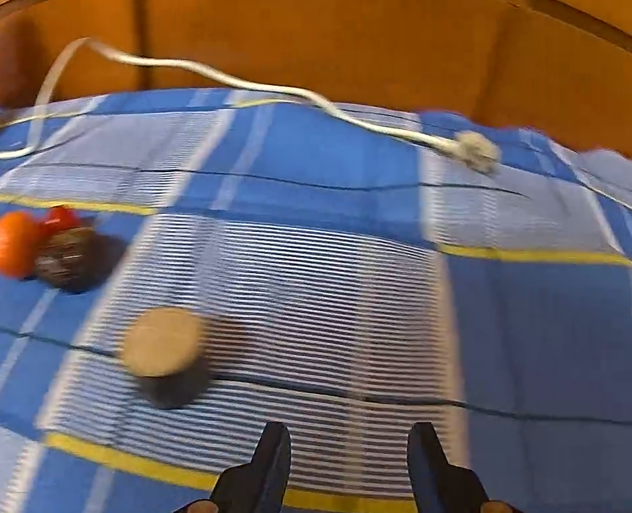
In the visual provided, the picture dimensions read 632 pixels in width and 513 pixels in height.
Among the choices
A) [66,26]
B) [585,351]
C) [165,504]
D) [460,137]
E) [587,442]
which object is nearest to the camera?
[165,504]

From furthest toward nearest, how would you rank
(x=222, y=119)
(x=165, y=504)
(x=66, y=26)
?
(x=66, y=26) > (x=222, y=119) > (x=165, y=504)

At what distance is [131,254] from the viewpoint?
8.65 inches

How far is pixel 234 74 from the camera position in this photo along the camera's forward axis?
418 millimetres

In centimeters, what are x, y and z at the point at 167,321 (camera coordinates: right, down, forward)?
(-5.9, 2.4, 15.4)

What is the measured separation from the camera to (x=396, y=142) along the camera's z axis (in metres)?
0.290

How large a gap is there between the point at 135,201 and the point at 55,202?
70 millimetres

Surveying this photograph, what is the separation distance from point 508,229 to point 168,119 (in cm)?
30.5

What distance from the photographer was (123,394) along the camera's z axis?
15.4 cm

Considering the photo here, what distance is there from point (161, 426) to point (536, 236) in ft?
0.764

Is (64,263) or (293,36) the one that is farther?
(293,36)

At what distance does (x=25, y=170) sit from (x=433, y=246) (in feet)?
1.112

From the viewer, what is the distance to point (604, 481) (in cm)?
12.8

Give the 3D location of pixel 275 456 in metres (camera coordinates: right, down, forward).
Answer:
(-0.011, 0.049, 0.093)

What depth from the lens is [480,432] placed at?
0.150 m

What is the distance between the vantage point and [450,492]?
7.4 centimetres

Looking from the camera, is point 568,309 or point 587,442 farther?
point 568,309

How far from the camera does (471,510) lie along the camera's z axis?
2.64 inches

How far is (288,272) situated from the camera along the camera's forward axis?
0.710ft

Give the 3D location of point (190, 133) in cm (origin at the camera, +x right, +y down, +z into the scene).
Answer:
(-10.8, -10.8, 33.2)

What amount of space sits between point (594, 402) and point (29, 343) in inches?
11.41

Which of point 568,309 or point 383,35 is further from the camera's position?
point 383,35

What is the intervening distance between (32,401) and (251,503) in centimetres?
13.7
